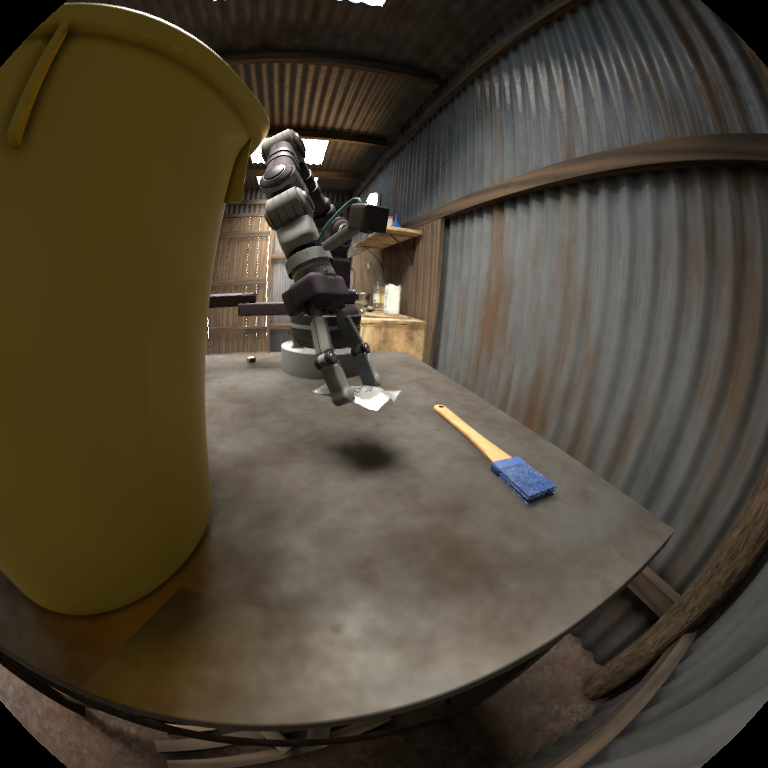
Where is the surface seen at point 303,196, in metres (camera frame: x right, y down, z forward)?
(-0.079, -0.183, 0.247)

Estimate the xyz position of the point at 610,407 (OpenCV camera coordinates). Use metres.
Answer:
(0.615, 0.064, 0.652)

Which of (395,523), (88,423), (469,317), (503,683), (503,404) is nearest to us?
(88,423)

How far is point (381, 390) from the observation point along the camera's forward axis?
0.866 ft

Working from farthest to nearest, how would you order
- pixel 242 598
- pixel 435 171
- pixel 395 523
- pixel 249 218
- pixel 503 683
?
1. pixel 249 218
2. pixel 435 171
3. pixel 503 683
4. pixel 395 523
5. pixel 242 598

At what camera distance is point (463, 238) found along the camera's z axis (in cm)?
130.8

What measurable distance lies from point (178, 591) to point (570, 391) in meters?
0.970

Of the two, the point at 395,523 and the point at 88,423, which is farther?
the point at 395,523

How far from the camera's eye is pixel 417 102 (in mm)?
1496

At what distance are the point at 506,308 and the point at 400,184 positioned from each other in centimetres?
165.1

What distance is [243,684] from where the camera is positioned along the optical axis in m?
0.074

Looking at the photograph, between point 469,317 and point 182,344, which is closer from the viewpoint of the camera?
point 182,344

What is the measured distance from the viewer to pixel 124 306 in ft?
0.259

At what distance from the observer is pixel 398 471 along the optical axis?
262 mm

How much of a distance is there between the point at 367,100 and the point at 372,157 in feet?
3.789

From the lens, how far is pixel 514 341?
1037 mm

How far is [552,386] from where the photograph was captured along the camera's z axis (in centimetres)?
86.4

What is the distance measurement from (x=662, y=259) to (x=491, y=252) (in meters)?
0.724

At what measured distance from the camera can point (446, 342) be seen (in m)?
1.546

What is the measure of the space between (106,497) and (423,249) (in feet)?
5.862

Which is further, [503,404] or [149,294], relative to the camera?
[503,404]

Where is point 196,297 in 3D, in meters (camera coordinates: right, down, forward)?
(-0.096, -0.044, 0.128)

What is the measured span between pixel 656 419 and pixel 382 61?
2.148 metres
